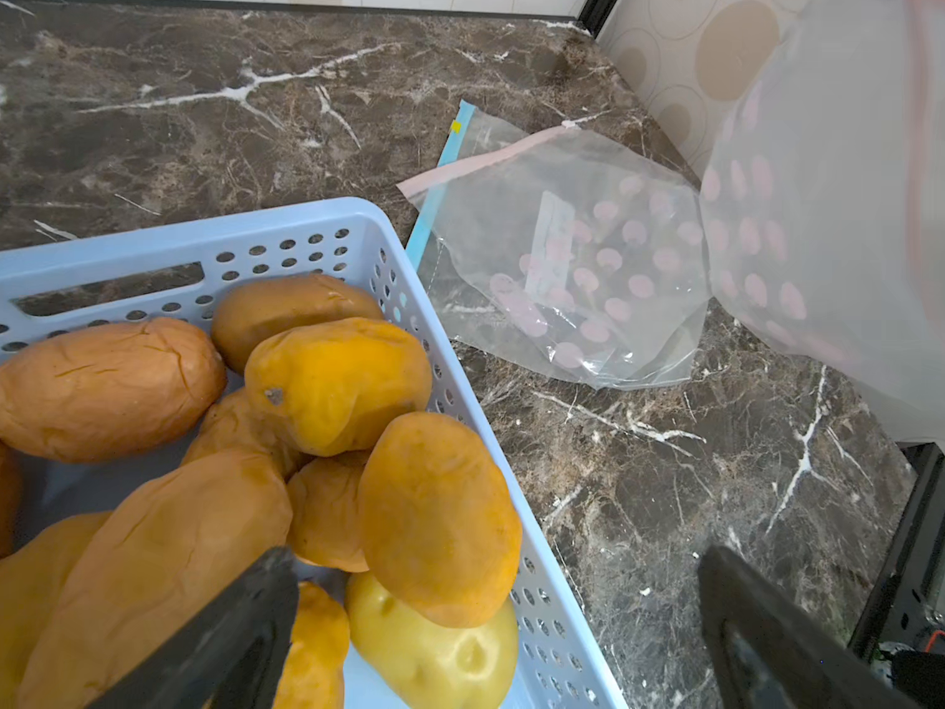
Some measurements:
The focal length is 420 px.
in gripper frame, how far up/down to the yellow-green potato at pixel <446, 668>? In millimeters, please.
down 125 millimeters
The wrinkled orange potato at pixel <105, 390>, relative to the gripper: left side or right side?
left
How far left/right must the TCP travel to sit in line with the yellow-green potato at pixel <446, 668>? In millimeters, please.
left 23 millimeters
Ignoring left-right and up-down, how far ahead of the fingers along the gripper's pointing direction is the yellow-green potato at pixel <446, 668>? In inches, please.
1.7 inches
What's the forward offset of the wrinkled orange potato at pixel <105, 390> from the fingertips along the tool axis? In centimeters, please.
8.7 centimeters
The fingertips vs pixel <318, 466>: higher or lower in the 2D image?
lower
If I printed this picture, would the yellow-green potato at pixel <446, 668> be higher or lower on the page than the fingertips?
lower
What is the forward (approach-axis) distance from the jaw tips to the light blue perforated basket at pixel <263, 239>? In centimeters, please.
14.9 centimeters
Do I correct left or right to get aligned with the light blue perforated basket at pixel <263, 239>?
left
